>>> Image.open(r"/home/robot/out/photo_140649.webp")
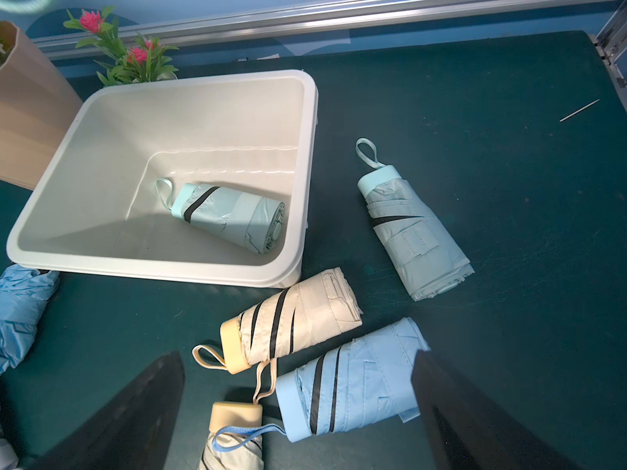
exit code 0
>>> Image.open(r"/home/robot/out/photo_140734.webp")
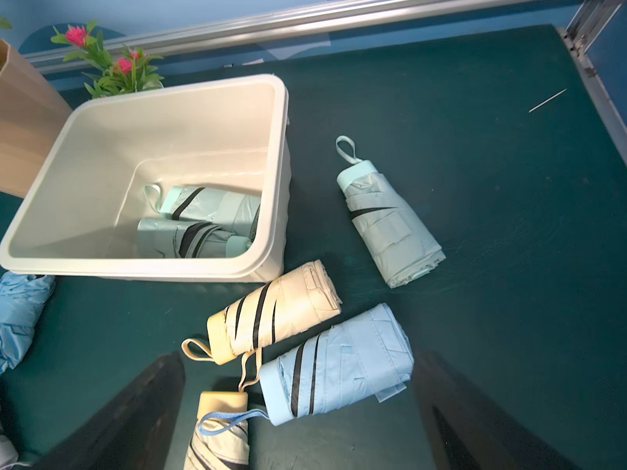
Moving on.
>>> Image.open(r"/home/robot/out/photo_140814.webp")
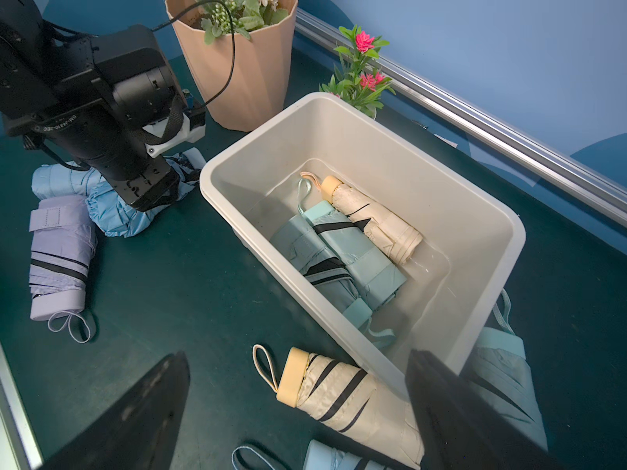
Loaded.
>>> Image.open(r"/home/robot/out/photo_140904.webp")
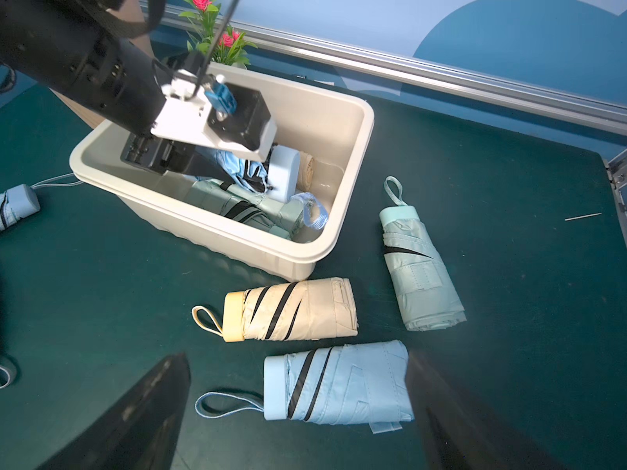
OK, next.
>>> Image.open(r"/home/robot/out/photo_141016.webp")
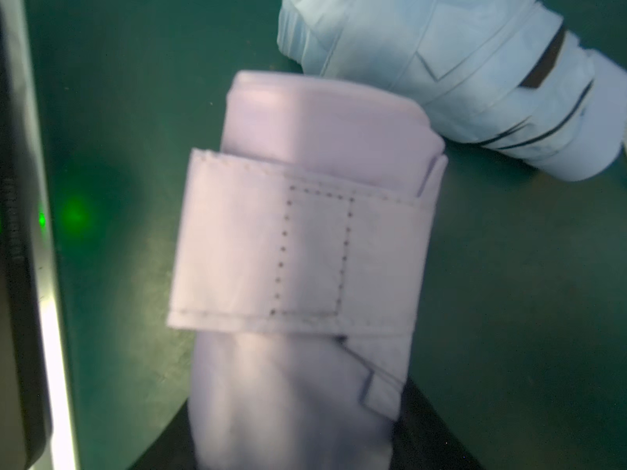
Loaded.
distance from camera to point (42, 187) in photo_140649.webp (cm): 26.2
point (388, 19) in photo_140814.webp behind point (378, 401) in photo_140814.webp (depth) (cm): 18.8
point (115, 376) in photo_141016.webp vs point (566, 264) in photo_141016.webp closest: point (115, 376) in photo_141016.webp
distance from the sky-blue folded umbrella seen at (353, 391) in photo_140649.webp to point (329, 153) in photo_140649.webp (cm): 30.5
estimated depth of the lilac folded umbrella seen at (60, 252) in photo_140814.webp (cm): 33.2
